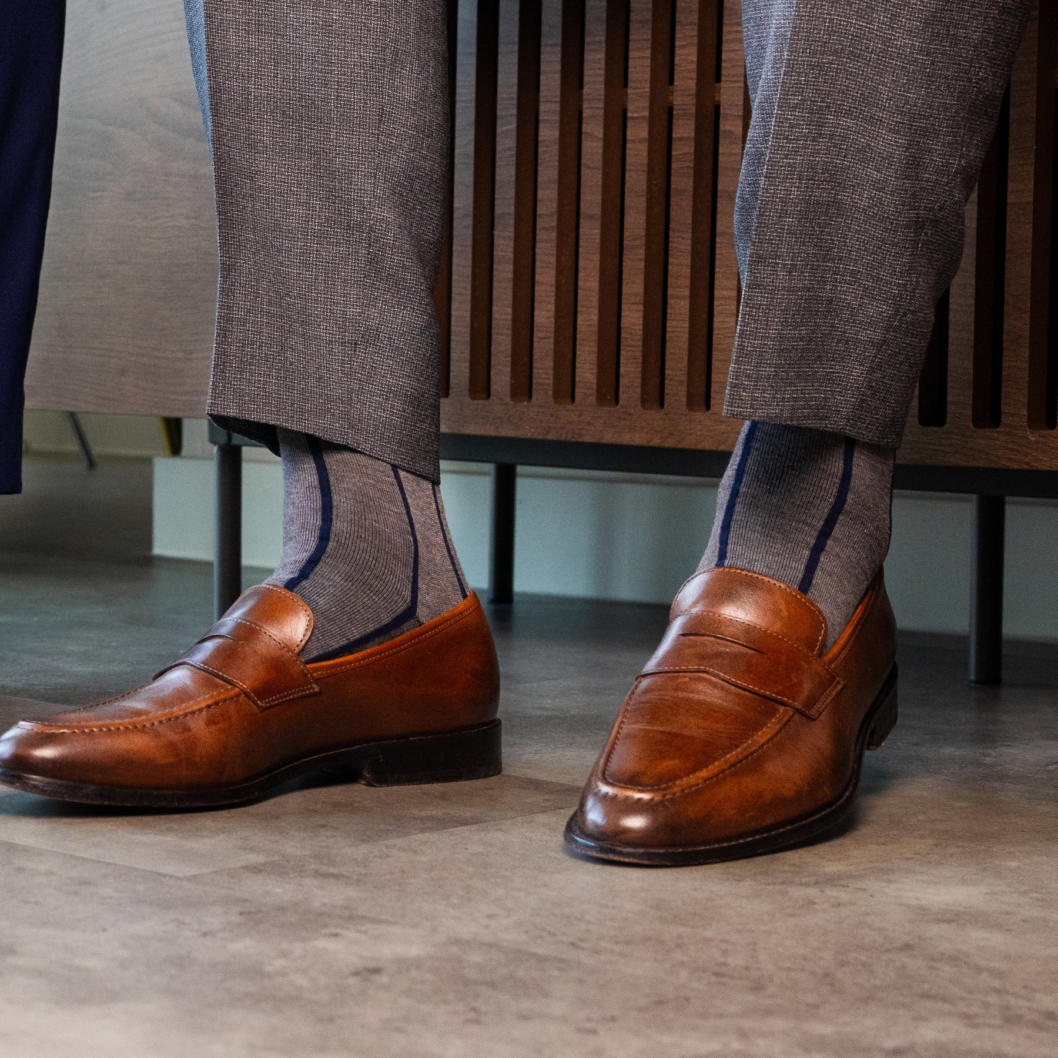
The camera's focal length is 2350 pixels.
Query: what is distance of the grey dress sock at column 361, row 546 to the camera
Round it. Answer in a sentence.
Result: Along the camera's viewing axis, the grey dress sock at column 361, row 546 is 139 cm out.
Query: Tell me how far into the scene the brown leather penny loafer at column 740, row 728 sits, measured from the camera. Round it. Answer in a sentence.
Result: The brown leather penny loafer at column 740, row 728 appears at a camera distance of 123 cm.
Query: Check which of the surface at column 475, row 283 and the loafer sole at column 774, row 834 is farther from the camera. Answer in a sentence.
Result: Of the surface at column 475, row 283 and the loafer sole at column 774, row 834, the one sitting further away is the surface at column 475, row 283.
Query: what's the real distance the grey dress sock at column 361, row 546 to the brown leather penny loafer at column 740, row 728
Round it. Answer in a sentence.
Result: The distance separating the grey dress sock at column 361, row 546 and the brown leather penny loafer at column 740, row 728 is roughly 28 cm.
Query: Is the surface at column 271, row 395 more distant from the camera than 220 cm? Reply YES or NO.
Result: NO
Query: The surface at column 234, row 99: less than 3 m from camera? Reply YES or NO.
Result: YES
